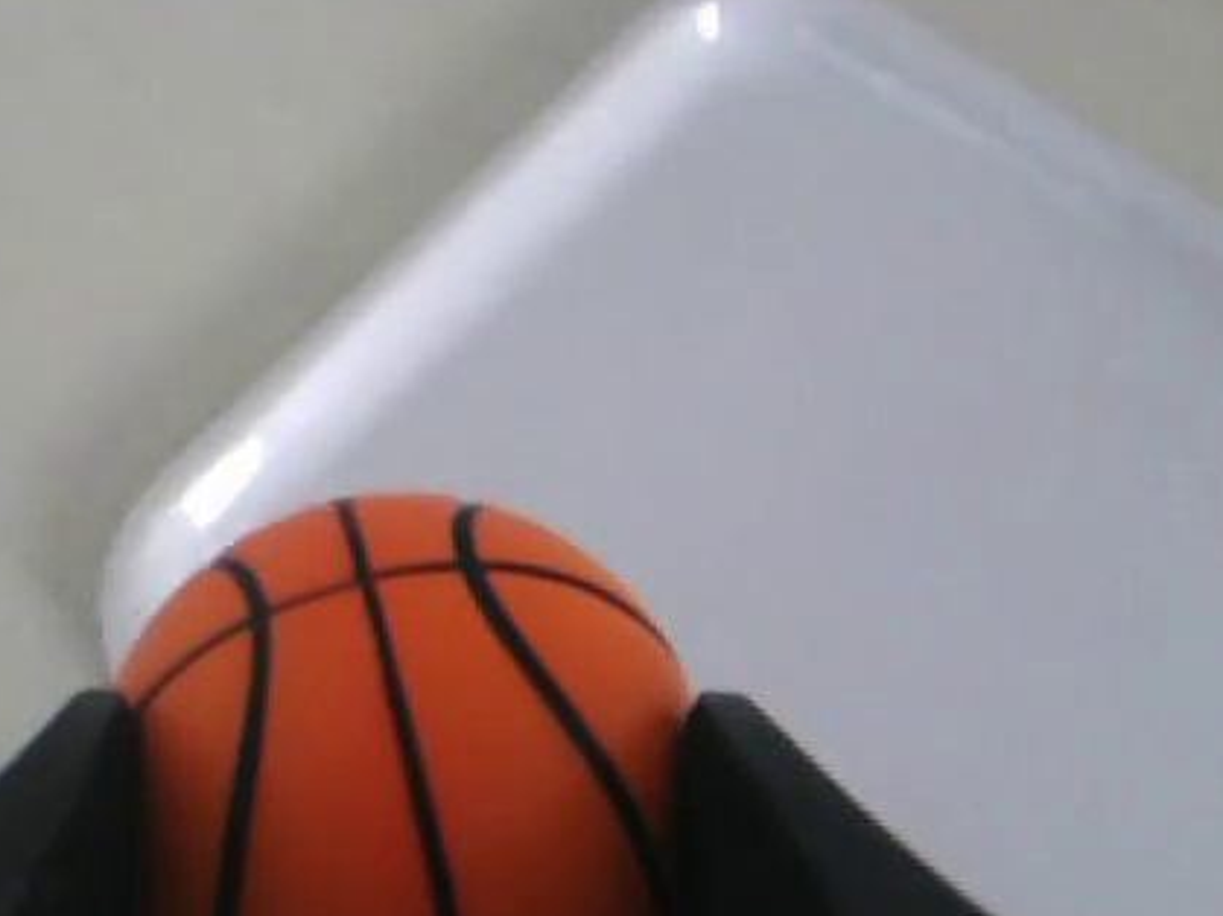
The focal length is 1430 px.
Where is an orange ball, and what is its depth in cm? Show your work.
Location: (398, 829)
Endpoints: (150, 834), (666, 834)
Span in pixels = 666 − 150 = 516 px
Physical span ≈ 3.9 cm
Depth = focal length × physical span ÷ span in pixels = 1430 × 3.9 ÷ 516 = 10.8 cm
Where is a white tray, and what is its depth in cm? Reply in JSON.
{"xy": [947, 421], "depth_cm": 25.1}
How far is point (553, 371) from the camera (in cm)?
26.4
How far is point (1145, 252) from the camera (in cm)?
25.8
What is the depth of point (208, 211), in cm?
28.9
